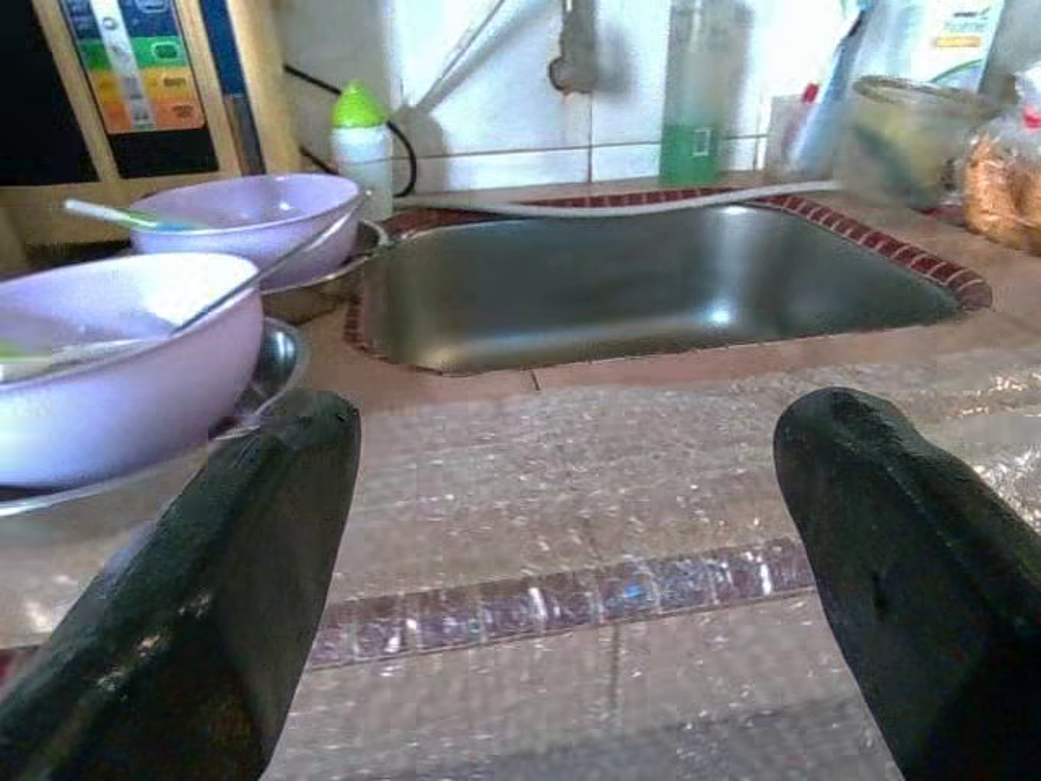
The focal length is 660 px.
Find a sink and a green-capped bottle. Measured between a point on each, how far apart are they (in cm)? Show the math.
Sink: pixel (651, 287), depth ≈ 67.1 cm
Green-capped bottle: pixel (366, 147), depth ≈ 55.0 cm
Gap in the image plane ≈ 28.1 cm
Depth gap = 67.1 - 55.0 = 12.1 cm
Distance = √(gap in the image plane² + depth gap²) = √(28.1² + 12.1²) = 30.6 cm
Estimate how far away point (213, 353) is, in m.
0.250
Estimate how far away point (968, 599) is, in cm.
6.1
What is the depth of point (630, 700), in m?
0.228
